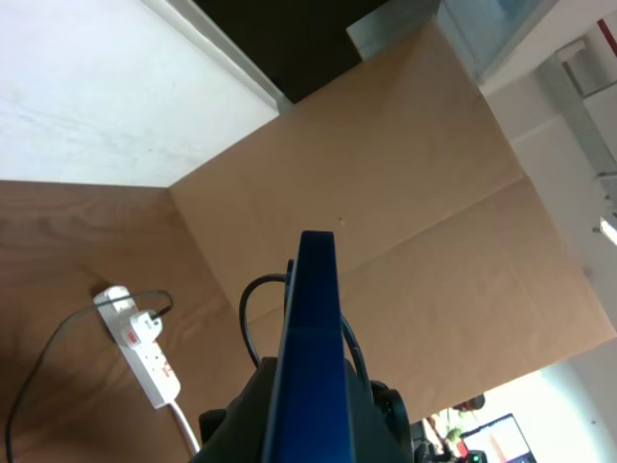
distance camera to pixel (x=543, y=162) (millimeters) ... 3201
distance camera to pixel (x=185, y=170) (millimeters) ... 1034
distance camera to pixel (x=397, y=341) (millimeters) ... 1003
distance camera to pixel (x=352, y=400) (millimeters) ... 70
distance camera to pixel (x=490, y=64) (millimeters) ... 2492
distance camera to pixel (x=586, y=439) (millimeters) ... 3245
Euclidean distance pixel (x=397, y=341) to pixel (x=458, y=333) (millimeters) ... 141
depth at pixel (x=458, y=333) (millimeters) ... 971
